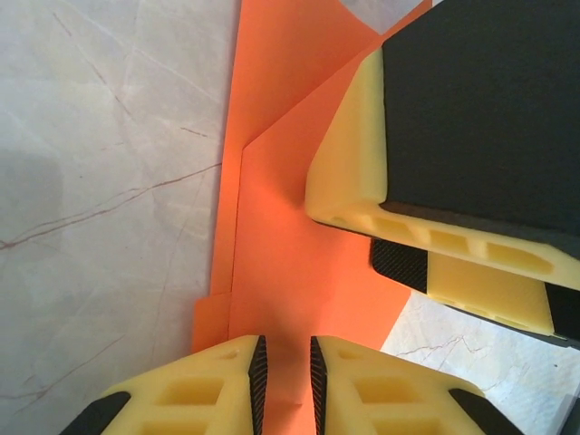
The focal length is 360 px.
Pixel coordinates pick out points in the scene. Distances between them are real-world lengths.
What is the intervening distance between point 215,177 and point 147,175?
1.7 cm

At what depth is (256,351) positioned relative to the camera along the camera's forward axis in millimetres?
80

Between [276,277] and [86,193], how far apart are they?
2.15 inches

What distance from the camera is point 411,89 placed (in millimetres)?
68

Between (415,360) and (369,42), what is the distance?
133 millimetres

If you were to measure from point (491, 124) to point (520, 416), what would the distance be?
0.28 m

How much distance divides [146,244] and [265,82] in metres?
0.06

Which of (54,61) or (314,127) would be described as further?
(314,127)

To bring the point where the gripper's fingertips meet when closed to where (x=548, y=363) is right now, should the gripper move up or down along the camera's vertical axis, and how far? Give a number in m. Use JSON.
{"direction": "down", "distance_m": 0.086}

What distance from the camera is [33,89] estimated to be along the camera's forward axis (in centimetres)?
6.6

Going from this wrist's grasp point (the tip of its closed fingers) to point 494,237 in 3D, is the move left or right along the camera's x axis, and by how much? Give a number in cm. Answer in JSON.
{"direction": "right", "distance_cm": 3.2}

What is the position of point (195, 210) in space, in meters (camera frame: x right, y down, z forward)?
(-0.022, -0.002, 0.087)

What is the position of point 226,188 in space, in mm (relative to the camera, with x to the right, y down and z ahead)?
(-15, -8, 93)

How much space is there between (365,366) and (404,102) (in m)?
0.05

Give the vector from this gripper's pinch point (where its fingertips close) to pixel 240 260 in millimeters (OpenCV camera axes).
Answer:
(-13, -24, 3)

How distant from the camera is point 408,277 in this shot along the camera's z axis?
0.421ft

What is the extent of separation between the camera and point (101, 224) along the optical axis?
0.07 m

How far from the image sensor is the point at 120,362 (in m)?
0.08

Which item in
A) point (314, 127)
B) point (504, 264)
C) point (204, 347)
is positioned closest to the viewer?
point (504, 264)

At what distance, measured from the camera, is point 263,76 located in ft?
0.33

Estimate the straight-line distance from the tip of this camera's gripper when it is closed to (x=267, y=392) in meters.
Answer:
0.02

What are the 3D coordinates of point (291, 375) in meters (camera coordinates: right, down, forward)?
(0.002, 0.048, 0.109)

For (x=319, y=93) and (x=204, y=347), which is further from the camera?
(x=319, y=93)

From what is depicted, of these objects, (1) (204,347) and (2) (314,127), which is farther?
(2) (314,127)

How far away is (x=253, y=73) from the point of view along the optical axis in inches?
3.84

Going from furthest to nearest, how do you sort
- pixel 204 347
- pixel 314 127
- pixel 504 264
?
pixel 314 127
pixel 204 347
pixel 504 264

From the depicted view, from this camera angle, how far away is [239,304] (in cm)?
9.6
